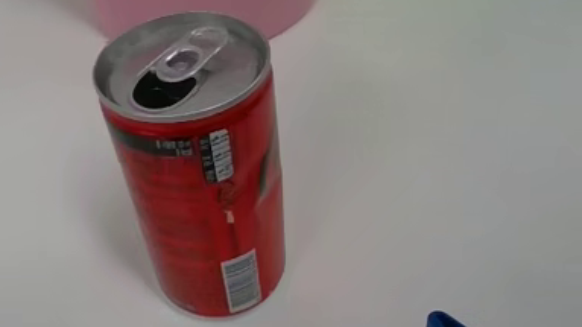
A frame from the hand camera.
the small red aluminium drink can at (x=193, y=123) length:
11 cm
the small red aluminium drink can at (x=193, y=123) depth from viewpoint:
16 cm
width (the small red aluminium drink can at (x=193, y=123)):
5 cm
